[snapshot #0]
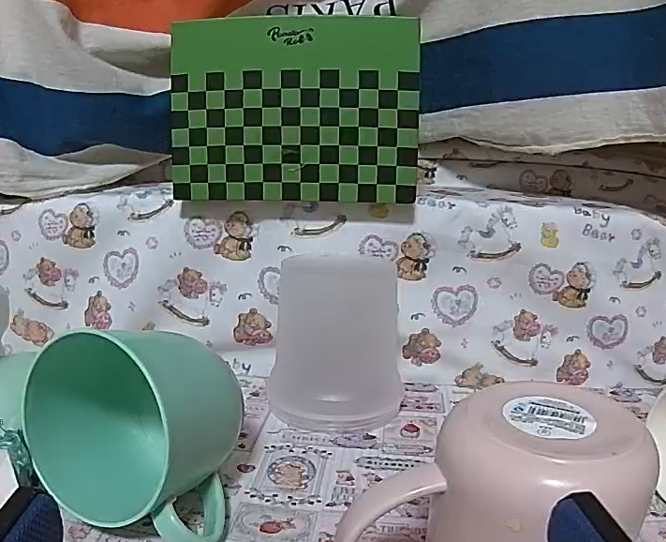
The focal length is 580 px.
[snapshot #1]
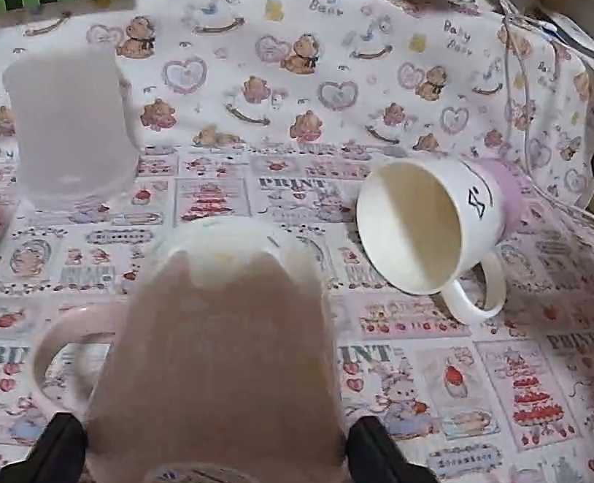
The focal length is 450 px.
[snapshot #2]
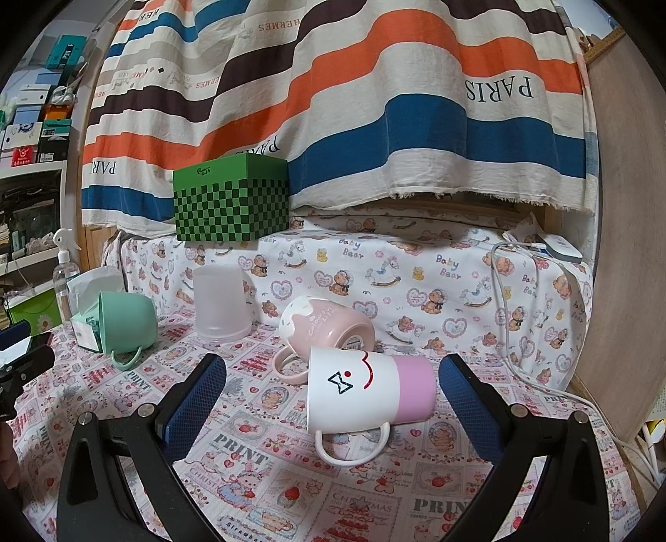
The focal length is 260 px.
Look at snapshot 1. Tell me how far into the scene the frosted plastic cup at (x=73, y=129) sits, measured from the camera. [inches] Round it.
11 in
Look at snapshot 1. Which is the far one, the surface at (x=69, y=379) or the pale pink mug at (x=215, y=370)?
the surface at (x=69, y=379)
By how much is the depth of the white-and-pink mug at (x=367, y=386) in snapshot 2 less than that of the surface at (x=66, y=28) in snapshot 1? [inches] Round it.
4 in
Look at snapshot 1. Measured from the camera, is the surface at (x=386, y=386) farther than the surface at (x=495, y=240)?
no
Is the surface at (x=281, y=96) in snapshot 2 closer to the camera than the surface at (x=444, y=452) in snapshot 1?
no
